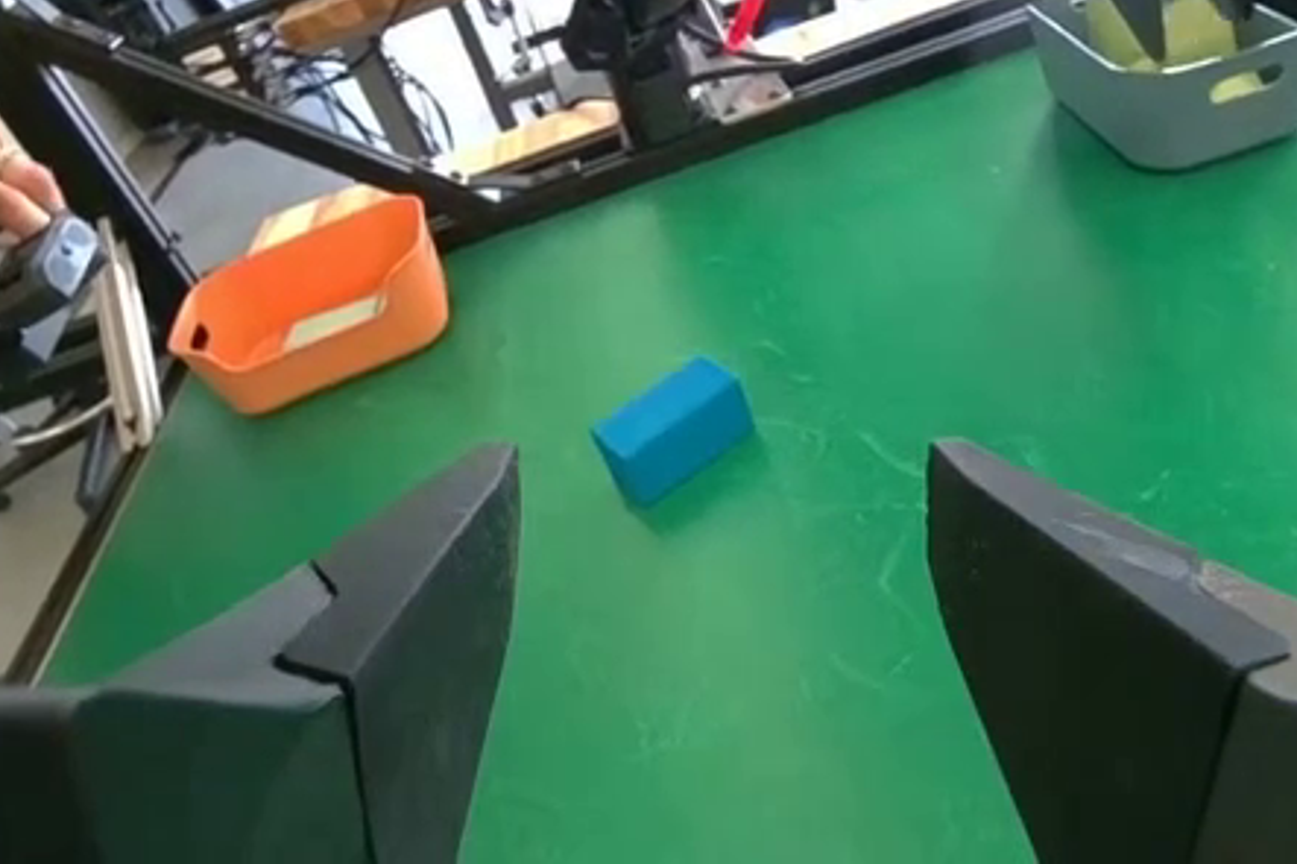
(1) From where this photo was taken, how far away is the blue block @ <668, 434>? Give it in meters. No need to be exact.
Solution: 0.39m
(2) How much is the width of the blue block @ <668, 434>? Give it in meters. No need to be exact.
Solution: 0.04m
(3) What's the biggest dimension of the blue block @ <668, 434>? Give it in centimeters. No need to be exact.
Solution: 6cm
